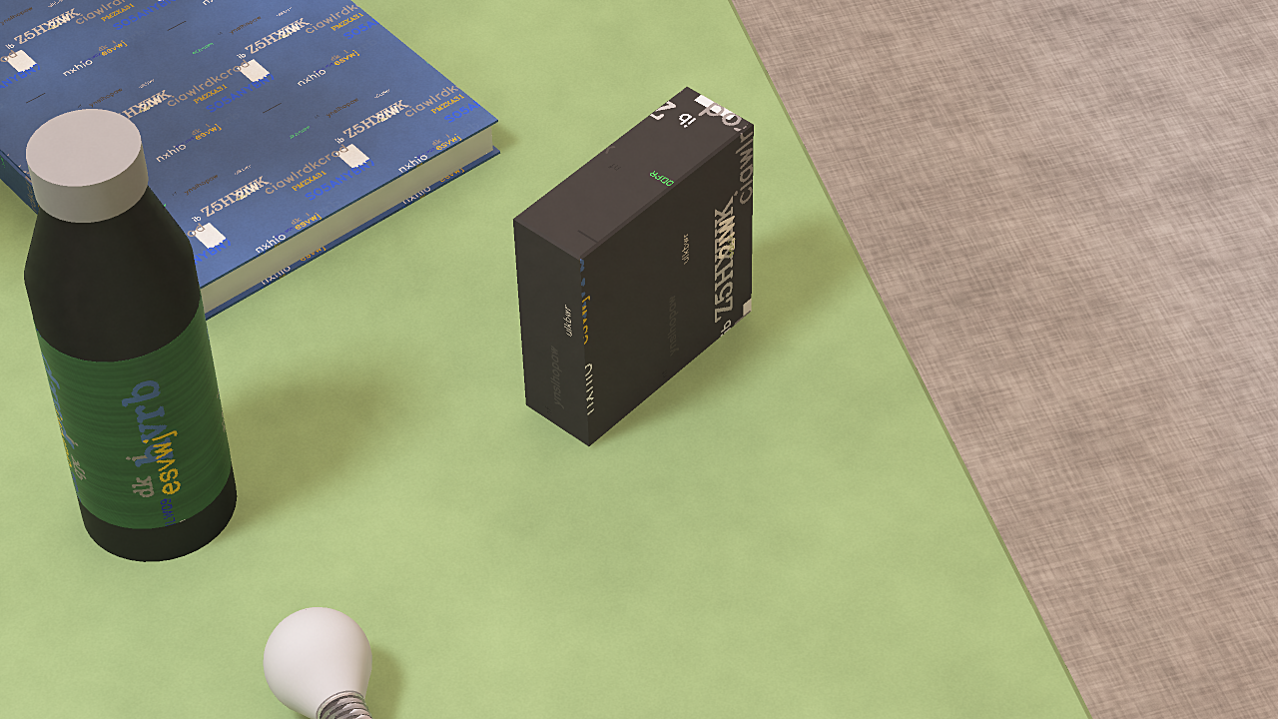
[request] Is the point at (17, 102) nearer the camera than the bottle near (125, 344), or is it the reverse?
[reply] The bottle near (125, 344) is closer.
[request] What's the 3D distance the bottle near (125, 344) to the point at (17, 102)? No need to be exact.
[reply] Looks like 8 inches.
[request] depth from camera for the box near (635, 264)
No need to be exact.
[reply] I'd say 33 inches.
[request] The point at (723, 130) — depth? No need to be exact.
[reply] 33 inches from the camera.
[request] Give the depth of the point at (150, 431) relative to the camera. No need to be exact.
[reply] About 32 inches from the camera.
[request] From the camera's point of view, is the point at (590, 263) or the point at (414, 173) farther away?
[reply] The point at (414, 173) is farther.
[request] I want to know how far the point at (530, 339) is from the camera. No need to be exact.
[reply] Depth: 34 inches.
